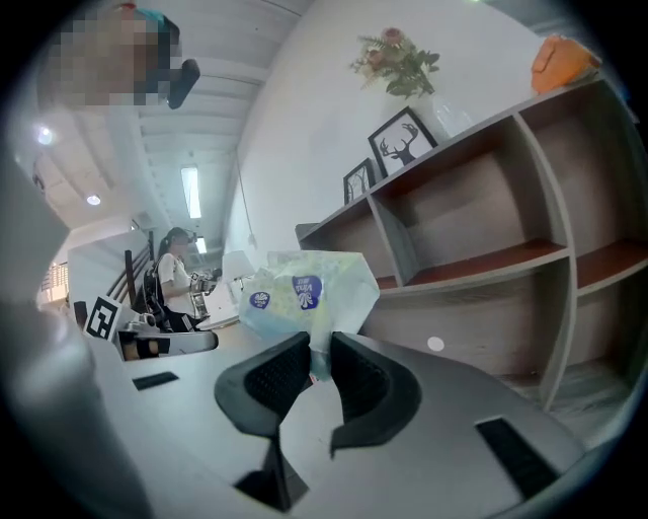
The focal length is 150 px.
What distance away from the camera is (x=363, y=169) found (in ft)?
1.405

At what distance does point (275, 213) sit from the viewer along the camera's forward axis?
39.80 inches

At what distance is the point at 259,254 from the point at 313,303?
4.995ft

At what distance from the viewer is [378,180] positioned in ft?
1.246

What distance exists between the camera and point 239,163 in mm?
1715

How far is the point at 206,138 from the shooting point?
1.407 meters

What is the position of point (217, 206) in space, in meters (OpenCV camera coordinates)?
(-2.458, -1.194, 3.007)

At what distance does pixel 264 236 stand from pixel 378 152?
1127mm

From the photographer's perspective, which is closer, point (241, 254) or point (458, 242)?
point (458, 242)

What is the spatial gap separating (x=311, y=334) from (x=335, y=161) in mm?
602

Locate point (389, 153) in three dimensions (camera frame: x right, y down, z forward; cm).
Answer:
(17.3, -27.9, 34.3)

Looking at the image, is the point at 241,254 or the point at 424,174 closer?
the point at 424,174

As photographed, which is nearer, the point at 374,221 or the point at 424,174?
the point at 424,174

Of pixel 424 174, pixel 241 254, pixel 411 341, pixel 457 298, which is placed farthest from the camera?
pixel 241 254

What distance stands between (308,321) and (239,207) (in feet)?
7.527

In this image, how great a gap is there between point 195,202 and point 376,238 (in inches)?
115.48

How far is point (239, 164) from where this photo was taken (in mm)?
1729

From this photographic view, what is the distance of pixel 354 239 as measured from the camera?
0.527 meters

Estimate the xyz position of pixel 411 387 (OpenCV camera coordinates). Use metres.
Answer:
(0.032, 0.047, 0.041)

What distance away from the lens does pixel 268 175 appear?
40.25 inches

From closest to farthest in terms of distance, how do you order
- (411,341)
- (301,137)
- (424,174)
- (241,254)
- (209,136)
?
(424,174) < (411,341) < (301,137) < (241,254) < (209,136)

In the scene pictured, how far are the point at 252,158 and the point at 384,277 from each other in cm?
159.7

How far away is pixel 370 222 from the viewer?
0.466 meters
